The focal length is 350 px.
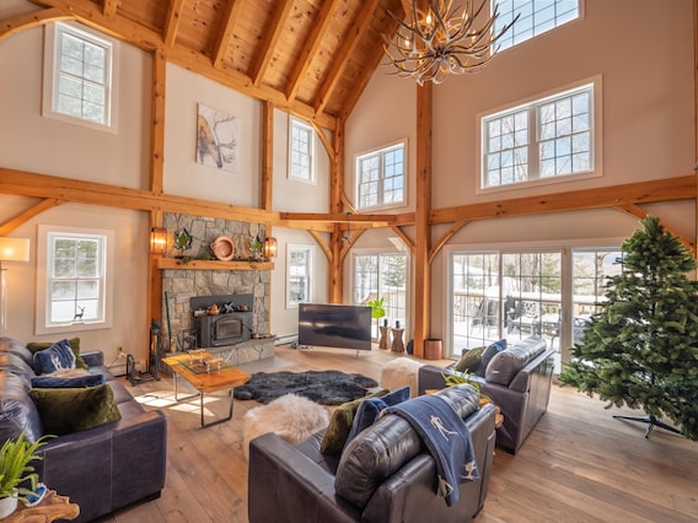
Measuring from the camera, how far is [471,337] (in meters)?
6.34

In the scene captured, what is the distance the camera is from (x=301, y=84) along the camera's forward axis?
24.5 feet

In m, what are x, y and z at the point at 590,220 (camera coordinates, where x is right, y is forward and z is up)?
(3.46, 5.18, 0.59)

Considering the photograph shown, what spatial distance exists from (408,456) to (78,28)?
21.9 ft

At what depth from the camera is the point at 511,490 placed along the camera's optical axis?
108 inches

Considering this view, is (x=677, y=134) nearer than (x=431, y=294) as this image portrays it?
Yes

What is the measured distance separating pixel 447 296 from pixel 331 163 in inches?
165

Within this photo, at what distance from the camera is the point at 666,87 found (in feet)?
15.3

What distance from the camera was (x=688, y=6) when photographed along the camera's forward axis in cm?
452

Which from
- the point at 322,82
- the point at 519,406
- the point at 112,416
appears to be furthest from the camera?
the point at 322,82

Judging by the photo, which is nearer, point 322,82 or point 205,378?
point 205,378

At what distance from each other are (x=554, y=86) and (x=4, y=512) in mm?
7198

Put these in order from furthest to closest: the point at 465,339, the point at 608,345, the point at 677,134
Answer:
the point at 465,339 → the point at 677,134 → the point at 608,345

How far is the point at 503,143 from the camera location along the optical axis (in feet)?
19.9

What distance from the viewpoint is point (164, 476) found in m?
2.46

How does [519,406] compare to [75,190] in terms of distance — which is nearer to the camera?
[519,406]

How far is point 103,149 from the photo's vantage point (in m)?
5.05

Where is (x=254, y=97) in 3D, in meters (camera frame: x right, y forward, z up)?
(-1.88, 6.91, 3.26)

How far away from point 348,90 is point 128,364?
23.3 feet

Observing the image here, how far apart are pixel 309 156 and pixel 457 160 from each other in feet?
10.9

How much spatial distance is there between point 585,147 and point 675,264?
246 cm

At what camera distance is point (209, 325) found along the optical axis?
5.81 metres

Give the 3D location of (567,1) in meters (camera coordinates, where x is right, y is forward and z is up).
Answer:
(3.31, 5.47, 3.95)
